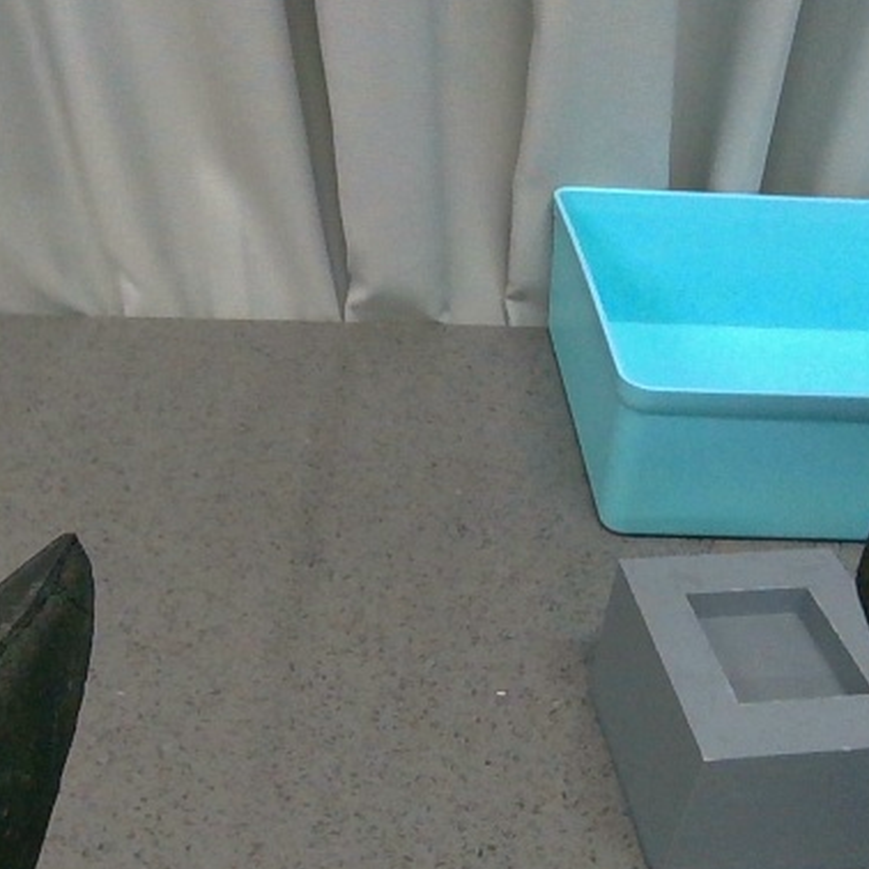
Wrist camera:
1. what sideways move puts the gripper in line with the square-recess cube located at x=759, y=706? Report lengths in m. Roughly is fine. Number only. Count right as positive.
0.12
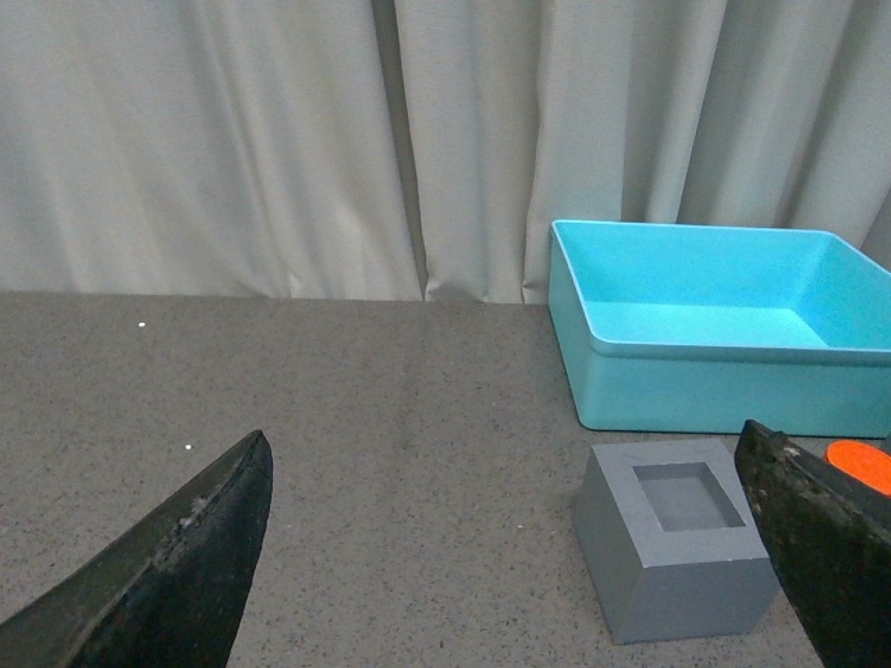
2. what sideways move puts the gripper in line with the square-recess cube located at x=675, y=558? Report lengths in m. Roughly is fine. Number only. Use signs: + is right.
0.11
